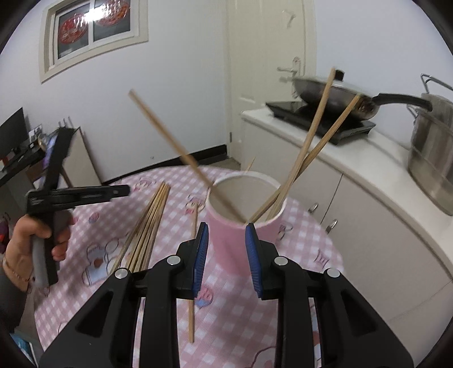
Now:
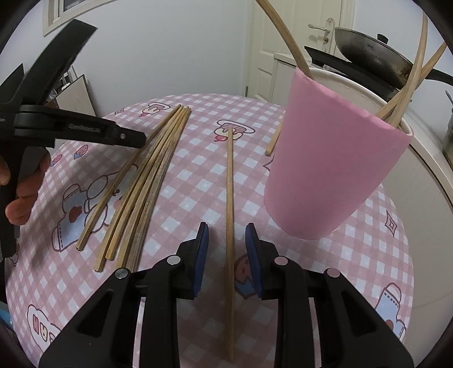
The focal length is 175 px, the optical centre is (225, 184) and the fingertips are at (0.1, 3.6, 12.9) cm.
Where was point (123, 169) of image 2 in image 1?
[129, 236]
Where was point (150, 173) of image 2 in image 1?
[146, 237]
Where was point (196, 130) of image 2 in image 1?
[174, 204]
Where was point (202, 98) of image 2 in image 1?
[179, 172]
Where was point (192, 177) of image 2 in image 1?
[171, 240]
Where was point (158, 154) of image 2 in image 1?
[150, 224]
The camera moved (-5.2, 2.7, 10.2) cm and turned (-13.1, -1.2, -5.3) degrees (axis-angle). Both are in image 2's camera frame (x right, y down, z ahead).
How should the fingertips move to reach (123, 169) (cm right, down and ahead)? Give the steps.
Same point in image 1: (129, 236)
Lens distortion: too large to triangulate
Estimated depth ≈ 17.0 cm
Right of the camera ≈ -11.4 cm
Down from the camera ≈ -1.7 cm
From the fingertips = (right, down, depth) − fingertips = (-11.4, -1.7, 17.0) − (0.1, 3.6, 12.9) = (-11.5, -5.3, 4.1) cm
Between the fingers? no
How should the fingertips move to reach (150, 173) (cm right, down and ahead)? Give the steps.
Same point in image 1: (146, 237)
Lens distortion: too large to triangulate
Estimated depth ≈ 16.4 cm
Right of the camera ≈ -7.5 cm
Down from the camera ≈ -1.1 cm
From the fingertips = (right, down, depth) − fingertips = (-7.5, -1.1, 16.4) − (0.1, 3.6, 12.9) = (-7.6, -4.7, 3.5) cm
Between the fingers? no
